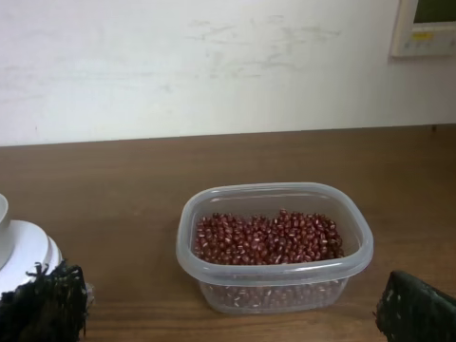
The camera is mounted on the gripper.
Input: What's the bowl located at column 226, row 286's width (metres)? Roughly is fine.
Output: 0.15 m.
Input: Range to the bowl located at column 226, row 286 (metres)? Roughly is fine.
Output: 0.24 m.
